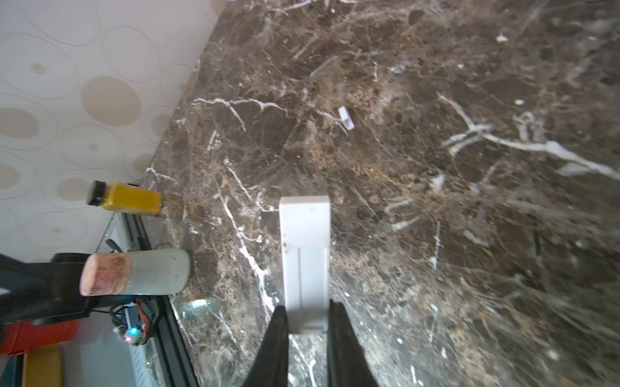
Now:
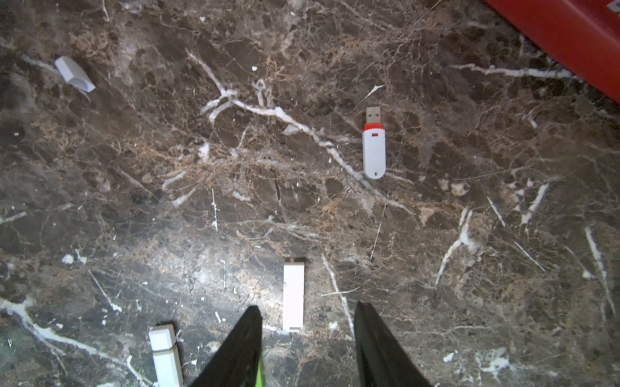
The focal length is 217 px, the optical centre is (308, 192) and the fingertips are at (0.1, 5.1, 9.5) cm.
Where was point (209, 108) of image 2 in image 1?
[452, 141]
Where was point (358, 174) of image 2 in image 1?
out of view
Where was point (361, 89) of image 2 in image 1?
out of view
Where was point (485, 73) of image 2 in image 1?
out of view
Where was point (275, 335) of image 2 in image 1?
out of view
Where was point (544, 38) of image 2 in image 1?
out of view
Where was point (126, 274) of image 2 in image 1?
[333, 279]
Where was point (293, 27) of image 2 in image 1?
[591, 52]
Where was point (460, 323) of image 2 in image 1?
out of view
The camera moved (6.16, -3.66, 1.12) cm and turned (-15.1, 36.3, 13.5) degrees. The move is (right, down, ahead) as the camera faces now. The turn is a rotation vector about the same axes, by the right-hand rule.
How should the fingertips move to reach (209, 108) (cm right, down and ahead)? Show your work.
Same point in image 1: (452, 141)
Lens distortion: small
Corrected for the turn = (452, 141) rotated by (15.1, -36.3, -13.5) degrees = (283, 73)
Parallax in x = 283 - 209 = 74 px
Pixels from centre = 283 - 308 = -25 px
Depth = (focal length · move right - pixels from centre · move ahead) / parallax = (217 · 6.16 - (-25) · 1.12) / 74 = (1336.72 - (-28)) / 74 = 1364.72 / 74 = 18.4 cm
Right of the camera ≈ -8.5 cm
Down from the camera ≈ -6.7 cm
From the fingertips = (right, down, depth) - fingertips = (-8.5, -6.7, 18.4) - (0.1, 5.1, 9.5) = (-8.6, -11.8, 8.9) cm
Between the fingers? no
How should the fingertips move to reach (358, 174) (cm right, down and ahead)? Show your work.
Same point in image 1: out of view, so can't triangulate
Depth ≈ 18.9 cm
Right of the camera ≈ 4.3 cm
Down from the camera ≈ -1.4 cm
From the fingertips = (right, down, depth) - fingertips = (4.3, -1.4, 18.9) - (0.1, 5.1, 9.5) = (4.2, -6.5, 9.4) cm
Between the fingers? no
